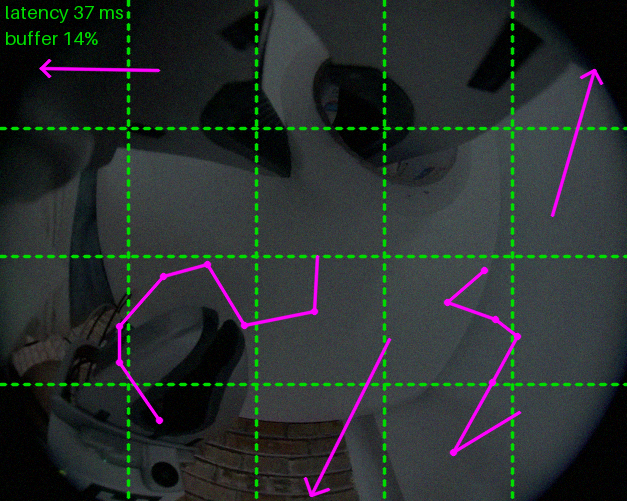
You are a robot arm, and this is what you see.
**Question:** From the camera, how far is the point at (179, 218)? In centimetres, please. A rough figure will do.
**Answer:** 11 centimetres

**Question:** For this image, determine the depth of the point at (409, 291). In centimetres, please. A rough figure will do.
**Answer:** 15 centimetres

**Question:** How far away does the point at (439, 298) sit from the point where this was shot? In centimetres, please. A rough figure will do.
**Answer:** 15 centimetres

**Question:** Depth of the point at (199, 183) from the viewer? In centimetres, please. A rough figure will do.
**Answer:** 11 centimetres

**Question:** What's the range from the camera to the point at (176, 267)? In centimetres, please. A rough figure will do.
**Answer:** 12 centimetres

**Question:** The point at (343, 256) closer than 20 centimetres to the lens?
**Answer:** yes

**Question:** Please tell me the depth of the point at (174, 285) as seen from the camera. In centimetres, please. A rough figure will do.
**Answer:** 13 centimetres

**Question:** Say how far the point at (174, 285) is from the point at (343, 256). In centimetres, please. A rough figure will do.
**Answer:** 18 centimetres

